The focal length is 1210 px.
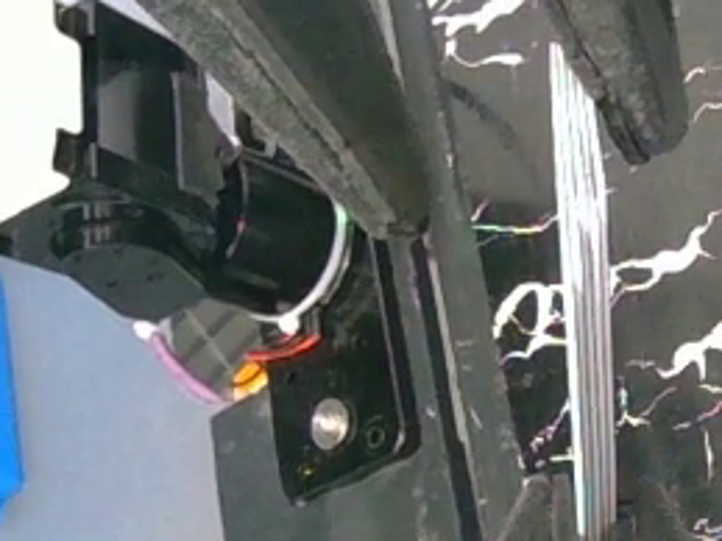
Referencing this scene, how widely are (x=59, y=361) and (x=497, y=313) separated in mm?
288

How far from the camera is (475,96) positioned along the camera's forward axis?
0.478 meters

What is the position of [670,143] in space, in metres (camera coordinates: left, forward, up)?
(-0.033, 0.126, 0.014)

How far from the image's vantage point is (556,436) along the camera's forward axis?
41.1 centimetres

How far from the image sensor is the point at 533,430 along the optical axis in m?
0.420

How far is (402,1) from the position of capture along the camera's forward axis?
52.1 centimetres

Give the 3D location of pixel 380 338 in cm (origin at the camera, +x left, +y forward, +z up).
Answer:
(-0.9, 47.9, -2.7)

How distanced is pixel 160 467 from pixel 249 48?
464mm

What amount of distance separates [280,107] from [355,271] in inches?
14.40

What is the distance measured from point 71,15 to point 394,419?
17.8 cm

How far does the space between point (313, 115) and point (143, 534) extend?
0.466 meters

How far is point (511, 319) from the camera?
43.9 cm

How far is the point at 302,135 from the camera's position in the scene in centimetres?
13.1

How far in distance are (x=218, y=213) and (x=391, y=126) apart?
0.310 metres

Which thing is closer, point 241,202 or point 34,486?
point 241,202

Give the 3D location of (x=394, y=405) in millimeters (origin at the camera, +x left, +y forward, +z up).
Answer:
(-14, 464, -51)

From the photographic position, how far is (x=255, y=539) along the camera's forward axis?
0.511 metres

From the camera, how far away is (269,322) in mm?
522

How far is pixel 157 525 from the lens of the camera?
0.562 m
